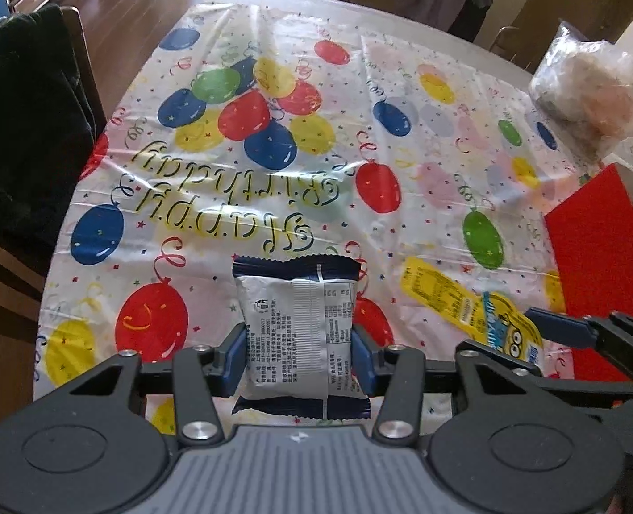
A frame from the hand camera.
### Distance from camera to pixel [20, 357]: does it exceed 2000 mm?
no

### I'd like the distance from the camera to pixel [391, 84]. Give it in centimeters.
Roughly 31.8 cm from the viewpoint.

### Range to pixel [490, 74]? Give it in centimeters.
It's 40.5 cm away.

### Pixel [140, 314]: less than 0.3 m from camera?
yes

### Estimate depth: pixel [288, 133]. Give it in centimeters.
That's 25.4 cm.

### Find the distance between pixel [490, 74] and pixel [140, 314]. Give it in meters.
About 0.537 m.

